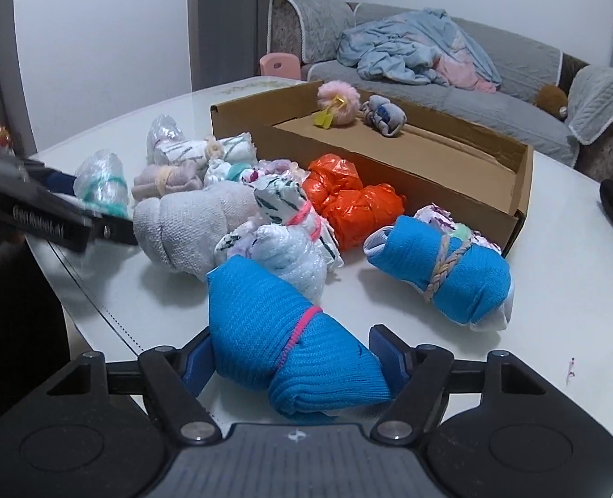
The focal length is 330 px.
Question: Estimate the distance between the camera and the spot at column 229, row 357.
Answer: about 11.2cm

Question: how far away is the pink pompom @ column 337, row 97 from the spot at column 424, row 189
Answer: about 24.6cm

Question: What distance separates the pink pompom @ column 337, row 97 from the camera?
Answer: about 40.6cm

Question: Need depth of the spot at column 483, row 269 from the camera.
Answer: about 15.5cm

Question: Who's farther from the camera here, the spot at column 147, row 374 or the spot at column 42, row 224?
Answer: the spot at column 42, row 224

Question: Next: the spot at column 309, row 435 or the spot at column 426, row 6, which is closer to the camera?
Answer: the spot at column 309, row 435

